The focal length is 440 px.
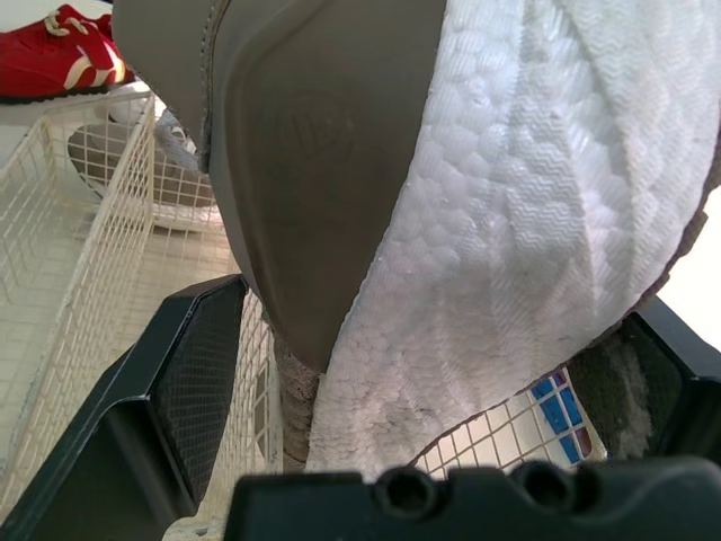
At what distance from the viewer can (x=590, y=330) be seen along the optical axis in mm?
66

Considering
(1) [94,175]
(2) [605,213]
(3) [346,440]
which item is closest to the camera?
(2) [605,213]

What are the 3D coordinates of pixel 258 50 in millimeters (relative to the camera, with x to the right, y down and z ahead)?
(-15, -33, 64)

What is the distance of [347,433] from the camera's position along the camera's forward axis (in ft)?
0.290

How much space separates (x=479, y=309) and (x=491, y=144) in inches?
0.92

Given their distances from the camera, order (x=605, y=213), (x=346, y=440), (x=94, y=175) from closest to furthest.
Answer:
(x=605, y=213), (x=346, y=440), (x=94, y=175)

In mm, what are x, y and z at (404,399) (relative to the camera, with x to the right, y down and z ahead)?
(8, 24, 80)

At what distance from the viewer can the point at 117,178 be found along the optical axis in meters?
0.281

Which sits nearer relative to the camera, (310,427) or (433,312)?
(433,312)

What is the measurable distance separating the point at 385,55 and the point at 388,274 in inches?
1.25

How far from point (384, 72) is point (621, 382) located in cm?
6.2

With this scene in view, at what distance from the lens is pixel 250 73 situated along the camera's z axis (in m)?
0.065

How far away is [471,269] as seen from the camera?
61 mm

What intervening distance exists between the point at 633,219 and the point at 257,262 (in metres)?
0.059

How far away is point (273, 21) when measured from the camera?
64mm

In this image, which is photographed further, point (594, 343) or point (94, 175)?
point (94, 175)

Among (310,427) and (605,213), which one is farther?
(310,427)

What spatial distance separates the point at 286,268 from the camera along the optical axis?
0.254 feet

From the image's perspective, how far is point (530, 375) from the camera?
0.076 meters

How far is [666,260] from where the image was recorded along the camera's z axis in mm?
62

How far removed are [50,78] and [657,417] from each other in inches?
21.71

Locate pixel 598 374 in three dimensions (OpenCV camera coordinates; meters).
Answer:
(0.042, 0.018, 0.076)

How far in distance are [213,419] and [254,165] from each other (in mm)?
46
